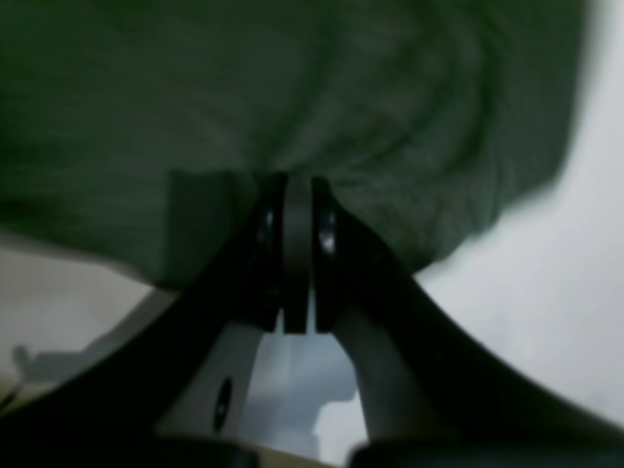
What is the depth value of pixel (586, 244)? Measure in cm. No need to be exact. Answer: 14
Find the distance between pixel (20, 322) and the camera. Measure in cm. No need to be exact. Answer: 13
Camera distance of pixel (1, 307)? Measure in cm. No need to be exact. Answer: 12
What's the camera's distance to pixel (600, 301)? Measure in cm. No need to be exact. Answer: 15
